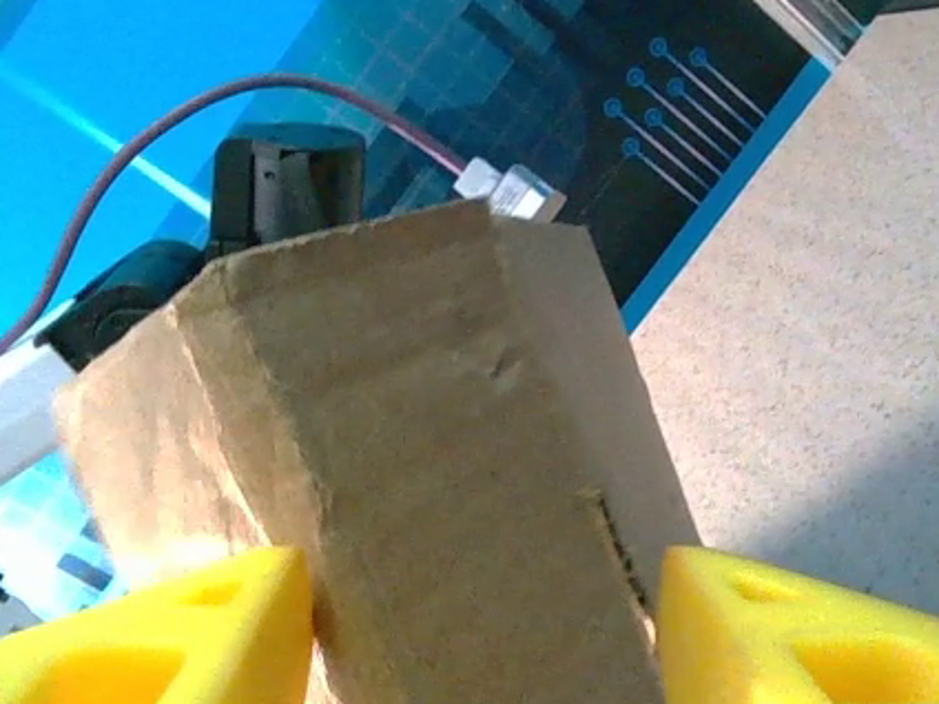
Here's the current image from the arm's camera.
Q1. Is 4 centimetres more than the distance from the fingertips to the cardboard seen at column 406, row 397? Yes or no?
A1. yes

